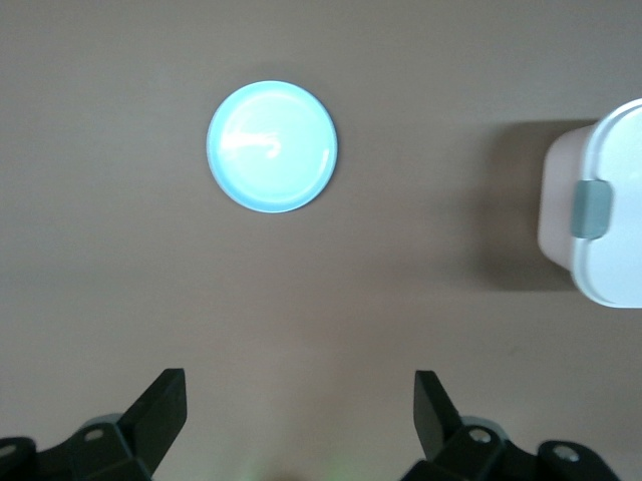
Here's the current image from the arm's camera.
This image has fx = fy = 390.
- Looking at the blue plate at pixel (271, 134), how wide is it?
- roughly 18.7 cm
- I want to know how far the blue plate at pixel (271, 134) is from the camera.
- roughly 56.6 cm
